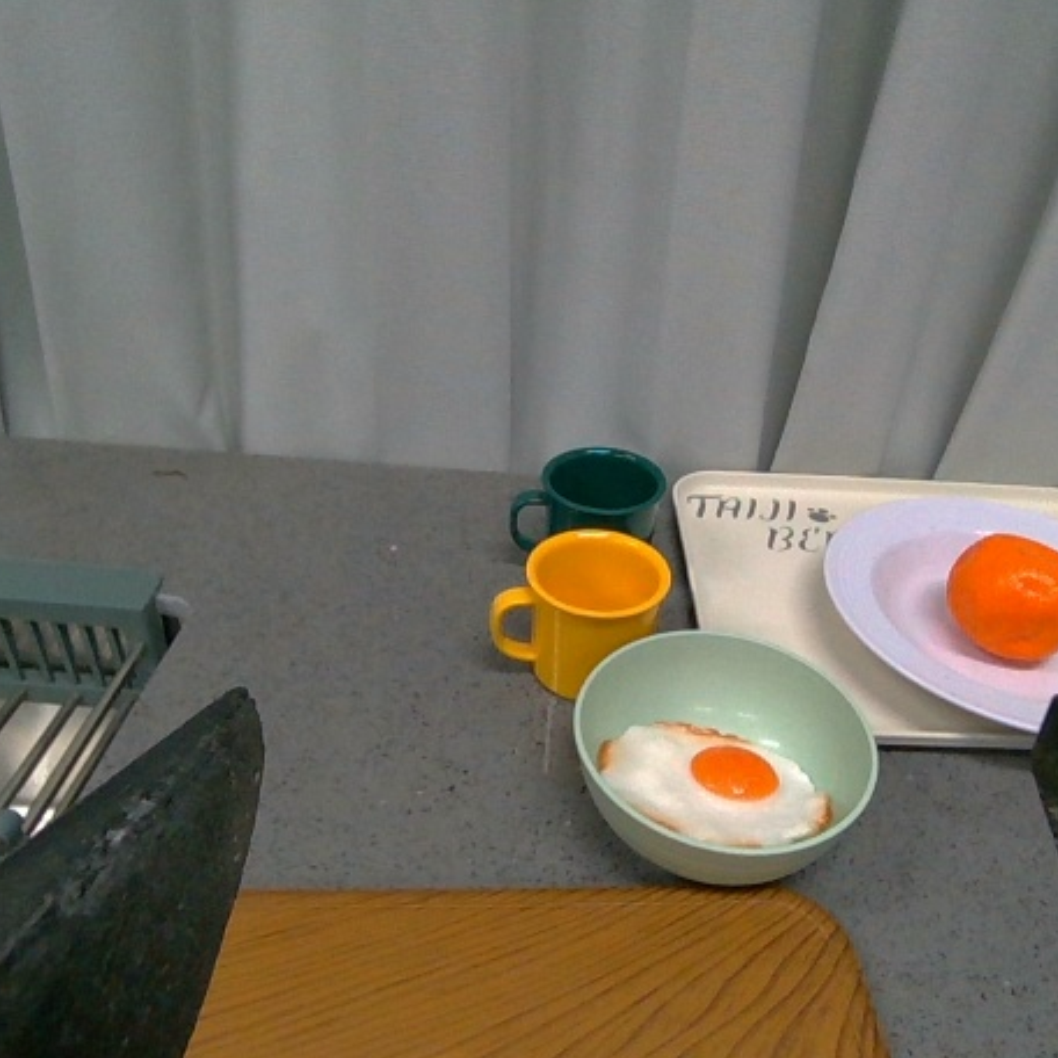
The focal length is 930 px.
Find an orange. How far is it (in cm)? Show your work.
Pixel: (1017, 597)
Edges: (981, 646), (1047, 547)
Span in the image = sqrt((1047 - 981)^2 + (646 - 547)^2) = 119 px
True span ≈ 6.7 cm
Distance = focal length * true span / span in the image = 930 * 6.7 / 119 = 52.4 cm
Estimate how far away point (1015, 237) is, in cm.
60.5
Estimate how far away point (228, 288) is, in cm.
65.6
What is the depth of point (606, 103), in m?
0.567
